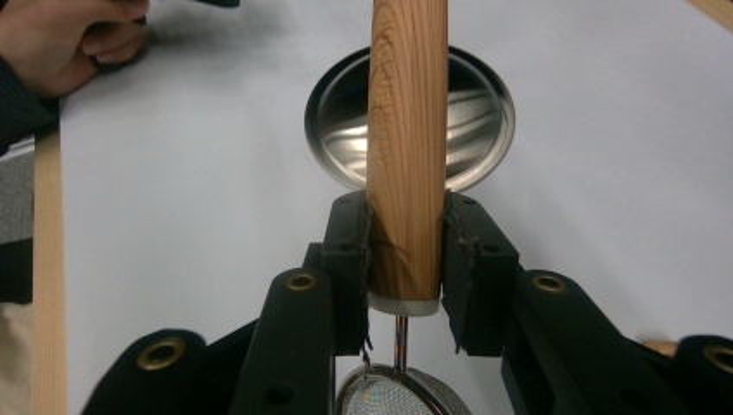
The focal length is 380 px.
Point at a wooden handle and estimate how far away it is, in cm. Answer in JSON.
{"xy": [408, 64], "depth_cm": 9.5}
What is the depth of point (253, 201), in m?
0.247
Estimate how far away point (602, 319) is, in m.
0.061
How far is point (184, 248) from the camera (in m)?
0.235
